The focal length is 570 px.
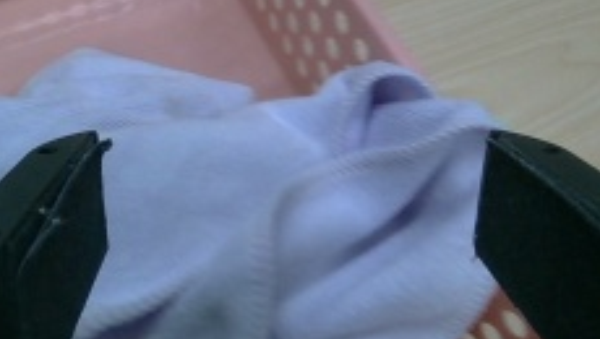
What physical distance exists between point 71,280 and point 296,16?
0.639 ft

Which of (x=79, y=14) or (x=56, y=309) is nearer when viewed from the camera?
(x=56, y=309)

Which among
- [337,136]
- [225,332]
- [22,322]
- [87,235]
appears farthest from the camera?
[337,136]

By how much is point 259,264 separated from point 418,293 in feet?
0.161

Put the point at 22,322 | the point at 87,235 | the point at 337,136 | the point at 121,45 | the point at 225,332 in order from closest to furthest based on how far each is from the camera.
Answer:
1. the point at 22,322
2. the point at 87,235
3. the point at 225,332
4. the point at 337,136
5. the point at 121,45

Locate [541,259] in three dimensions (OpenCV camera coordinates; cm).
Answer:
(3.4, 1.3, 8.5)

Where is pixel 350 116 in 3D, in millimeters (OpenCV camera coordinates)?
(16, -18, 187)

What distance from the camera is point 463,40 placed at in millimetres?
321

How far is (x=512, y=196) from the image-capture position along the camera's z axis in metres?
0.092

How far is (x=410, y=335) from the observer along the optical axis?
0.180 metres

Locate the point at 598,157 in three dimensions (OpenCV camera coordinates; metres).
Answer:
(0.147, -0.007, 0.298)

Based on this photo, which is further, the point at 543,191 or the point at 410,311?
the point at 410,311

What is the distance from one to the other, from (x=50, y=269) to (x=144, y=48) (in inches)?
9.10

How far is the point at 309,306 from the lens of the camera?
0.172 meters

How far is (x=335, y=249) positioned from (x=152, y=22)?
7.20 inches

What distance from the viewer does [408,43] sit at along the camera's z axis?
31.5 centimetres

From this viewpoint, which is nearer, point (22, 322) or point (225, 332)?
point (22, 322)

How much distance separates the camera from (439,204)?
0.175 m

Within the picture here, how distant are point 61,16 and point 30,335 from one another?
0.854ft

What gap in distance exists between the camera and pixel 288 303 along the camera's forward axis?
0.173 meters

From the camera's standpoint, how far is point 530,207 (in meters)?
0.087

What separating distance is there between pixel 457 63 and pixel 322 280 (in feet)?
0.602

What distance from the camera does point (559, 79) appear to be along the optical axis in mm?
318
